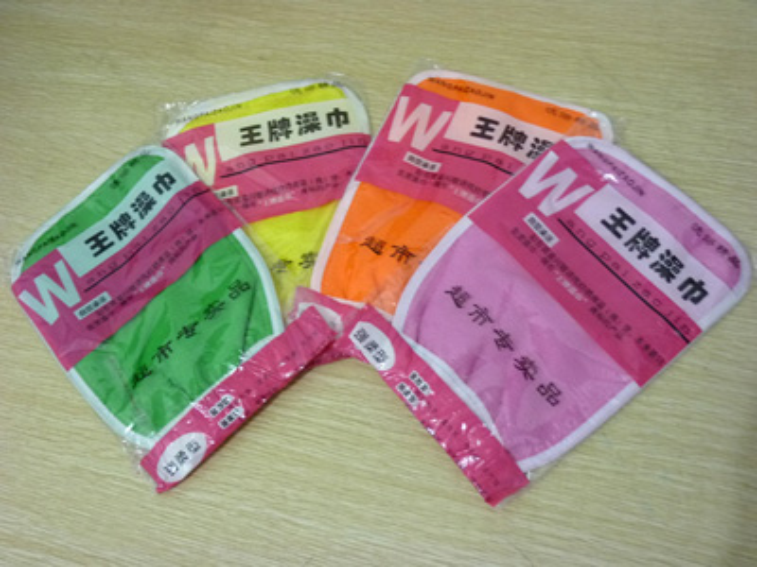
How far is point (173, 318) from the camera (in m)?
0.634
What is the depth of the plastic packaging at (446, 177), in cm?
62.4
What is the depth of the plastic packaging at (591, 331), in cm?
58.9
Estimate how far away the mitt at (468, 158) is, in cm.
62.4
